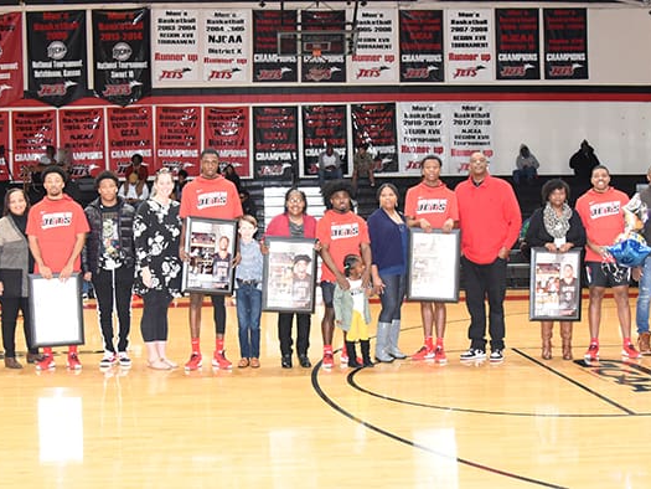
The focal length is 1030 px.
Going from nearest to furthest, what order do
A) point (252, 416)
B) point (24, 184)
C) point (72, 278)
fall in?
1. point (252, 416)
2. point (72, 278)
3. point (24, 184)

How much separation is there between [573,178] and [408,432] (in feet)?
57.4

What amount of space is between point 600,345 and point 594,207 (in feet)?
5.58

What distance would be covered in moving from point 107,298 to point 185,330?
10.3 feet

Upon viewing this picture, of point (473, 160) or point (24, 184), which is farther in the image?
point (24, 184)

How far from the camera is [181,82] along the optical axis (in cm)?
2175

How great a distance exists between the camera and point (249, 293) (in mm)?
8074

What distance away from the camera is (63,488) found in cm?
467

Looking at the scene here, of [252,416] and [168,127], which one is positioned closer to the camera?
[252,416]

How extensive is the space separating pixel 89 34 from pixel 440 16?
736cm

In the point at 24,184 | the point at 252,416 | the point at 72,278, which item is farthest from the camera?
the point at 24,184

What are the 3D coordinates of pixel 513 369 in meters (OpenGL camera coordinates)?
(1.46, -0.97, -8.00)

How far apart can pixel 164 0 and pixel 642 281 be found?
1523cm

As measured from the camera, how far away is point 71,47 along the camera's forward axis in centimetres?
2140

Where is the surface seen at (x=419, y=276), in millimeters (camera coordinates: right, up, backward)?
(737, -247, -8059)

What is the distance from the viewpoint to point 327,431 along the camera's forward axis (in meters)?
5.80

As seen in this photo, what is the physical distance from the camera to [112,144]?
21634mm

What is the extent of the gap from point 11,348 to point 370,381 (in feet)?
9.91

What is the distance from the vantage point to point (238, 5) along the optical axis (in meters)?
21.6

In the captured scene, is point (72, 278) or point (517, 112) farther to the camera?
point (517, 112)

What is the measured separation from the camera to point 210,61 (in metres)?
21.7

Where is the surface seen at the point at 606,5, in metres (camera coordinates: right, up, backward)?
(6.11, 5.18, -22.36)

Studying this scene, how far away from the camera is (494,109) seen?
2237cm
